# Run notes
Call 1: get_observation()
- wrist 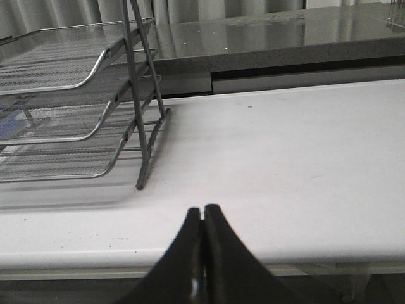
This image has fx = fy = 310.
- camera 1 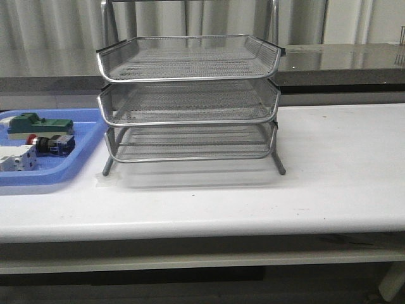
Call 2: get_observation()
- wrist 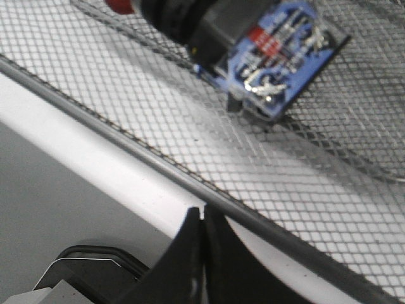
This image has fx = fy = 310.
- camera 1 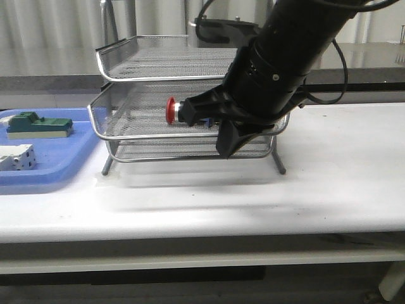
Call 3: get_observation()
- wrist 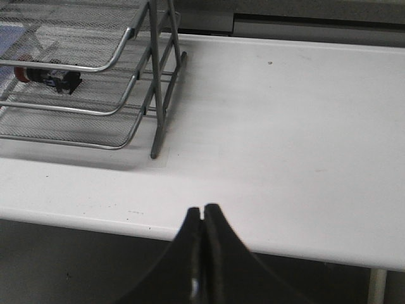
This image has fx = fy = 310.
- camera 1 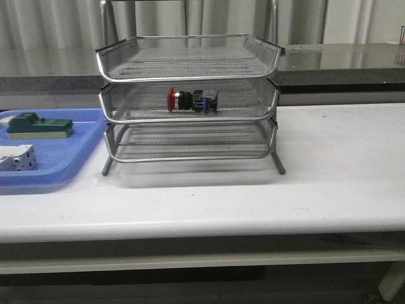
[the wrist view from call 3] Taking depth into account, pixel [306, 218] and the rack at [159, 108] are 259 mm apart.
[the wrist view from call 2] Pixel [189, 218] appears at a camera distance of 100 mm.
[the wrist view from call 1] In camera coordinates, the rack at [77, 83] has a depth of 368 mm.
